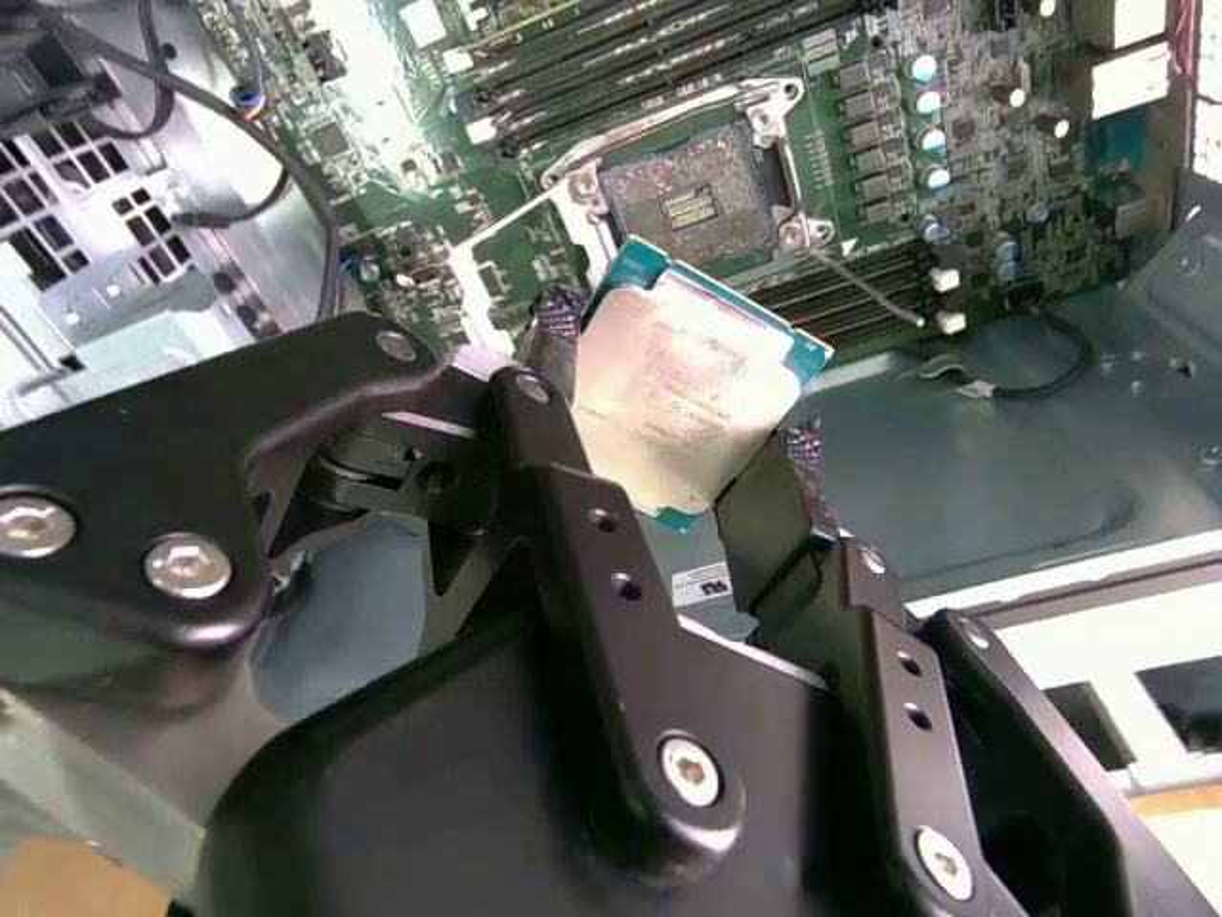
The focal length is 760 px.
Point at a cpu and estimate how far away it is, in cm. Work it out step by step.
Position in the image: (697, 383)
Edge pixels: (588, 307), (759, 448)
Size in pixels = √((759 - 588)² + (448 - 307)²) = 222 px
True size ≈ 4.4 cm
Depth = focal length × true size / size in pixels = 760 × 4.4 / 222 = 15.1 cm
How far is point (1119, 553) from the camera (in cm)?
20.7
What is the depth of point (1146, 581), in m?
0.206
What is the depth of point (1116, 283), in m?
0.310
